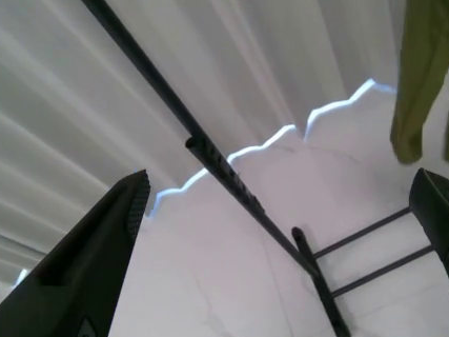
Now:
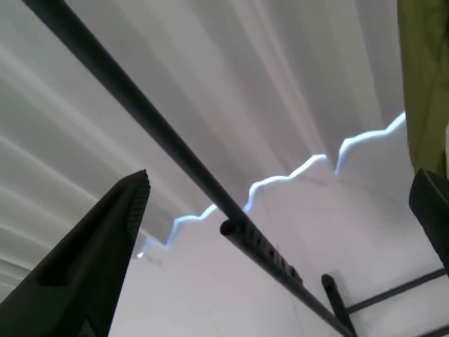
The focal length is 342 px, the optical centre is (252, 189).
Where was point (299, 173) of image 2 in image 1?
[271, 143]
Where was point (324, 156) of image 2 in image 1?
[293, 126]
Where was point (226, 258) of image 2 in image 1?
[207, 223]
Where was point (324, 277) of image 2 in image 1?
[294, 229]
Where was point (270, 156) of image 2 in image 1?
[244, 128]
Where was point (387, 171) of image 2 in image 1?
[350, 136]
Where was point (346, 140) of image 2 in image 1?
[313, 111]
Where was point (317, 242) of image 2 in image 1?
[288, 202]
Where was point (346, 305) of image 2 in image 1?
[313, 252]
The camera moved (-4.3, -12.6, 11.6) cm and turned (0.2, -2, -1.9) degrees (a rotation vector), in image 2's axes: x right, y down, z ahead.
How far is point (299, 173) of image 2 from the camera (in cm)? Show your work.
In image 1: (271, 143)
Lens distortion: small
Corrected for the turn = (271, 143) rotated by (-0.2, 2, 1.9) degrees = (284, 145)
Shift in y = 145 - 173 = -28 px
Pixels from centre = 145 - 189 = -44 px
Depth = (focal length * move down - pixels from centre * move ahead) / shift = (342 * (-12.6) - (-44) * 11.6) / (-28) = (-4309.2 - (-510.4)) / (-28) = -3798.8 / (-28) = 135.7 cm
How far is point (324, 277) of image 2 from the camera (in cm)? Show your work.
In image 1: (294, 229)
Lens distortion: small
Corrected for the turn = (294, 229) rotated by (-0.2, 2, 1.9) degrees = (305, 232)
Shift in y = 232 - 277 = -45 px
Pixels from centre = 232 - 189 = 43 px
Depth = (focal length * move down - pixels from centre * move ahead) / shift = (342 * (-12.6) - 43 * 11.6) / (-45) = (-4309.2 - 498.8) / (-45) = -4808 / (-45) = 106.8 cm
